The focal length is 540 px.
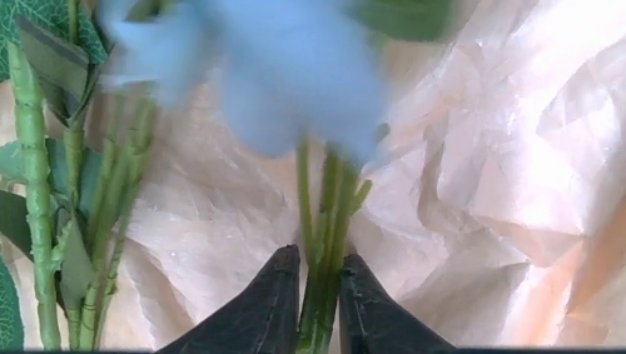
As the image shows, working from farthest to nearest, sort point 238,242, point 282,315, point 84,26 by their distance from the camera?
point 238,242
point 84,26
point 282,315

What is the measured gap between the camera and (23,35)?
0.122m

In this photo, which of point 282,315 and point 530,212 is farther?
point 530,212

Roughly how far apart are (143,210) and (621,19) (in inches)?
5.06

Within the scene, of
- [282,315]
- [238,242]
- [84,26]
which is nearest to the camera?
[282,315]

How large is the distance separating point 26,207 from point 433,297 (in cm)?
10.7

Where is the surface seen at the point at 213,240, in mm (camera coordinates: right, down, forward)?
(-27, 18, 149)

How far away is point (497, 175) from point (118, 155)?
3.77 inches

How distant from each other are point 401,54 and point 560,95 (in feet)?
0.134

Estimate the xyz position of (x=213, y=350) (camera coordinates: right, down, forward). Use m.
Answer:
(-0.015, 0.026, 0.080)

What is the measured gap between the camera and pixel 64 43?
0.400 feet

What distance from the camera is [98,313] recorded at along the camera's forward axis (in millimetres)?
153

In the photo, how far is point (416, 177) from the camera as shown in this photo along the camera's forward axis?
134mm

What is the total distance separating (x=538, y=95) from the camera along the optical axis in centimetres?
13.0

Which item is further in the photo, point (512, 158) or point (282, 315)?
point (512, 158)

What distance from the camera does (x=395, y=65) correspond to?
12.6 cm

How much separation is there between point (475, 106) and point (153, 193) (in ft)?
0.282

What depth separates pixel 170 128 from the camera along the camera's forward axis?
14.1cm

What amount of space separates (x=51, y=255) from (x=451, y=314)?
104 mm

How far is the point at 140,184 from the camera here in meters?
0.145

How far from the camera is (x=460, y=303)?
13.8 cm

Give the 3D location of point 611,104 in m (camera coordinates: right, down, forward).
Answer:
(0.071, -0.017, 0.127)
